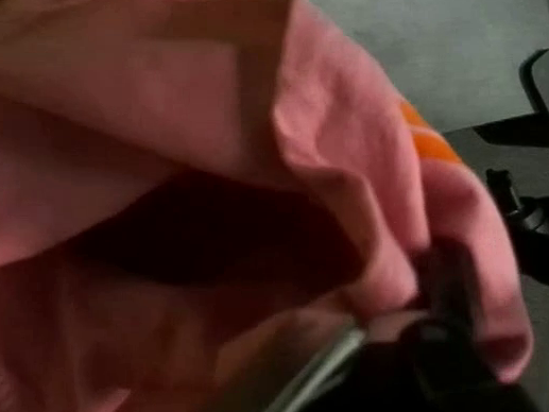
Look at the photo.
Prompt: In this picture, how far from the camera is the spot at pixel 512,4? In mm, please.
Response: about 463mm

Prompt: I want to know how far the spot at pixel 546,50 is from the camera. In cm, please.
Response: about 48.0cm

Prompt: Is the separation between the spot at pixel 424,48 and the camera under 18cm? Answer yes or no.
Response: no

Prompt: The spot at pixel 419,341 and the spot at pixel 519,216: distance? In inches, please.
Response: about 12.2in

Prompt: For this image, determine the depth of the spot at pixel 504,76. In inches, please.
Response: about 18.3in

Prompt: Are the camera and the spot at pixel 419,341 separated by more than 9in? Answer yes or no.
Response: no

